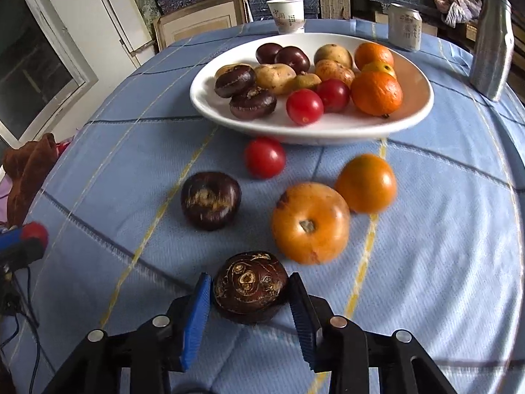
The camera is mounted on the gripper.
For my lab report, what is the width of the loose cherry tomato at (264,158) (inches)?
Probably around 1 inch.
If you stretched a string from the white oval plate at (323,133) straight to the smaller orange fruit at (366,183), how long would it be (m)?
It's about 0.04 metres.
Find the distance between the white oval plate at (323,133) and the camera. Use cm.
It's roughly 13 centimetres from the lens.
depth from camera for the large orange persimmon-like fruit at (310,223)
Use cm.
Its depth is about 11 centimetres.
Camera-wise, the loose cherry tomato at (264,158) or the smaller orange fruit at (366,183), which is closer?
Pretty sure it's the smaller orange fruit.
